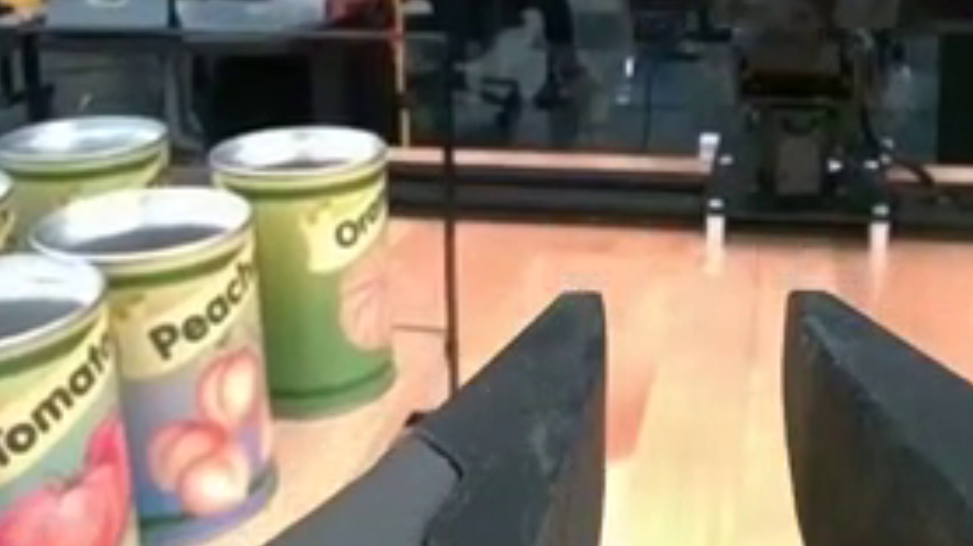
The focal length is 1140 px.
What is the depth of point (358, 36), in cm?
219.0
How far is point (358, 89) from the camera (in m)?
2.425
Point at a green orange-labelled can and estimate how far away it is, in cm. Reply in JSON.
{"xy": [306, 173], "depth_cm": 42.1}
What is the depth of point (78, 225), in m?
0.360
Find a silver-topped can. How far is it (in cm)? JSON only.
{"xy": [71, 159], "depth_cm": 43.8}
